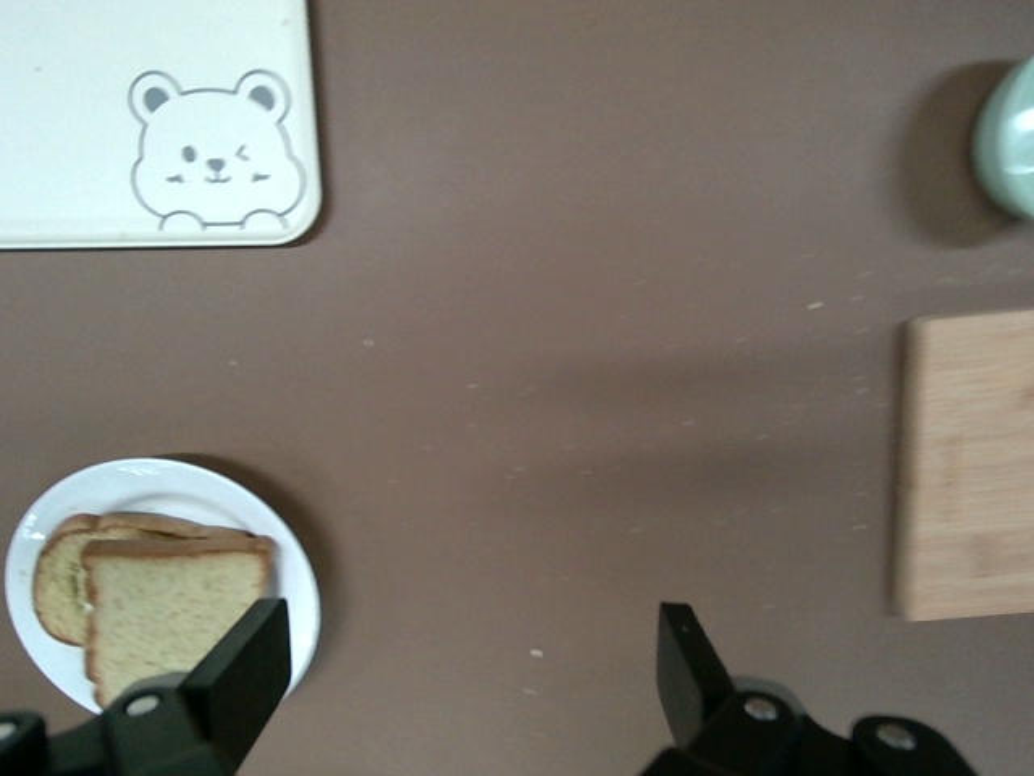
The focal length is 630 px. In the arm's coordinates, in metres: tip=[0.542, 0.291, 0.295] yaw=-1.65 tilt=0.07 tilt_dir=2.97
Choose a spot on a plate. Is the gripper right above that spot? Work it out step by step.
Plate: at (178, 489)
Spot straight below the gripper: (504, 394)
Error right in the picture ≈ -0.236 m
Error up in the picture ≈ -0.061 m
Picture right, in the arm's axes = (cos(yaw), sin(yaw)) = (cos(-1.65), sin(-1.65)) = (-0.079, -0.997)
Picture up, in the arm's axes = (-sin(yaw), cos(yaw)) = (0.997, -0.079)
Move = error right × picture right + error up × picture up = -0.236 × (-0.079, -0.997) + (-0.061) × (0.997, -0.079) = (-0.042, 0.240) m
New position = tip + move = (0.542, 0.291) + (-0.042, 0.240) = (0.500, 0.531) m
Distance to move = √((-0.042)² + 0.240²) = 0.244 m
Lined up (within 0.02 m)? 0.244 ≥ 0.02, so no
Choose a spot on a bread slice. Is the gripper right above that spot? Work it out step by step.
Bread slice: at (167, 598)
Spot straight below the gripper: (504, 394)
Error right in the picture ≈ -0.236 m
Error up in the picture ≈ -0.131 m
Picture right, in the arm's axes = (cos(yaw), sin(yaw)) = (cos(-1.65), sin(-1.65)) = (-0.079, -0.997)
Picture up, in the arm's axes = (-sin(yaw), cos(yaw)) = (0.997, -0.079)
Move = error right × picture right + error up × picture up = -0.236 × (-0.079, -0.997) + (-0.131) × (0.997, -0.079) = (-0.112, 0.246) m
New position = tip + move = (0.542, 0.291) + (-0.112, 0.246) = (0.430, 0.537) m
Distance to move = √((-0.112)² + 0.246²) = 0.270 m
Lined up (within 0.02 m)? 0.270 ≥ 0.02, so no
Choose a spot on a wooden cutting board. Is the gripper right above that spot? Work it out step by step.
Wooden cutting board: at (966, 435)
Spot straight below the gripper: (504, 394)
Error right in the picture ≈ 0.338 m
Error up in the picture ≈ -0.032 m
Picture right, in the arm's axes = (cos(yaw), sin(yaw)) = (cos(-1.65), sin(-1.65)) = (-0.079, -0.997)
Picture up, in the arm's axes = (-sin(yaw), cos(yaw)) = (0.997, -0.079)
Move = error right × picture right + error up × picture up = 0.338 × (-0.079, -0.997) + (-0.032) × (0.997, -0.079) = (-0.059, -0.334) m
New position = tip + move = (0.542, 0.291) + (-0.059, -0.334) = (0.483, -0.043) m
Distance to move = √((-0.059)² + (-0.334)²) = 0.339 m
Lined up (within 0.02 m)? 0.339 ≥ 0.02, so no
